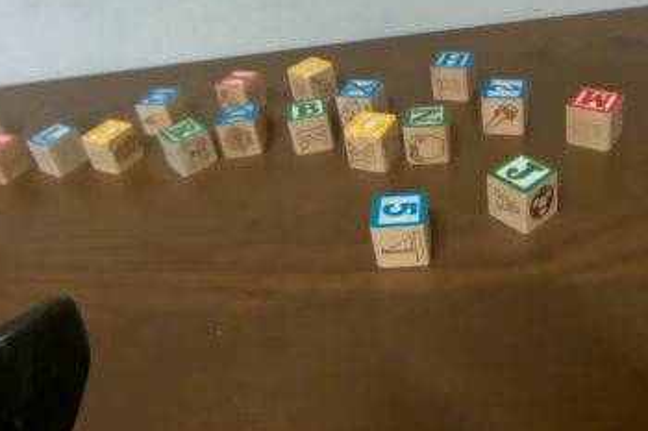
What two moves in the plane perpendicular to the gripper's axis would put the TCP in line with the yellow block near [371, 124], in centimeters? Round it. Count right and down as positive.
[-1, 10]

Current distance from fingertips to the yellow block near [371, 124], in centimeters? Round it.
32

